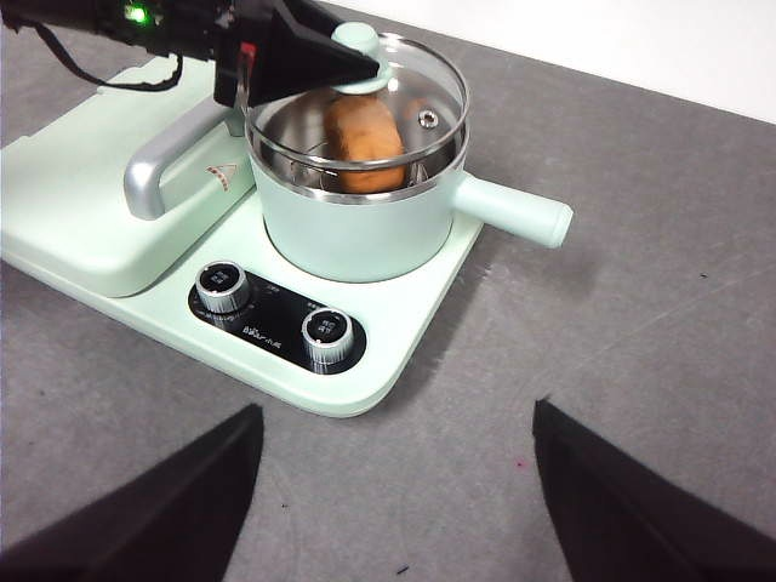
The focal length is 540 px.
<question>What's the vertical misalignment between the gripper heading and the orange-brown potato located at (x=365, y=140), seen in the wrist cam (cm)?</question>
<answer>A correction of 3.3 centimetres up.</answer>
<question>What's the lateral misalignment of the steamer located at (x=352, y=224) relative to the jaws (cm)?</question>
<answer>3.0 centimetres left.</answer>
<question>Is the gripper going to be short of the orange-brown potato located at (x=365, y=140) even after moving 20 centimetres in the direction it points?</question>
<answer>yes</answer>
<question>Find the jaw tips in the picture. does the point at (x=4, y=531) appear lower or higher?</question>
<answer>In the picture, the point at (x=4, y=531) appears lower than the jaw tips.</answer>
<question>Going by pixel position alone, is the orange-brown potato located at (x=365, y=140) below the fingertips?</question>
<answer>No.</answer>
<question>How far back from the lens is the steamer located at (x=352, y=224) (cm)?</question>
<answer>The camera is 35.5 centimetres from the steamer located at (x=352, y=224).</answer>
